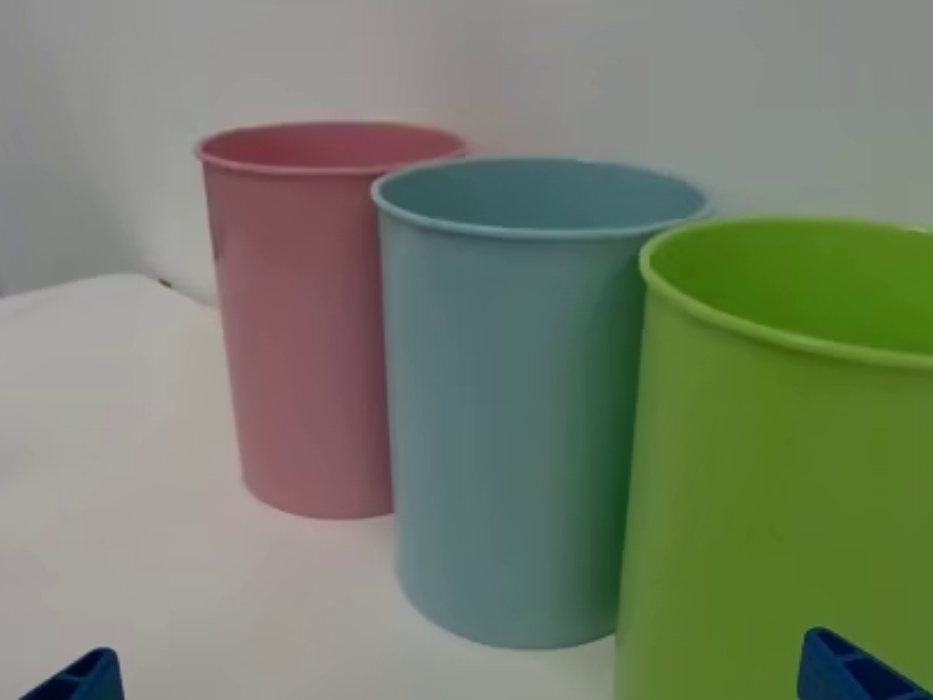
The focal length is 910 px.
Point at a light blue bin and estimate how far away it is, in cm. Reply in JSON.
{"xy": [512, 328], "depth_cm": 39.2}
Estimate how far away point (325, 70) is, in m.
0.680
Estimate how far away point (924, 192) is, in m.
0.401
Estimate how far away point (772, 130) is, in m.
0.443
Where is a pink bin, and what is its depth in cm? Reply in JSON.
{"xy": [293, 236], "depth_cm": 49.3}
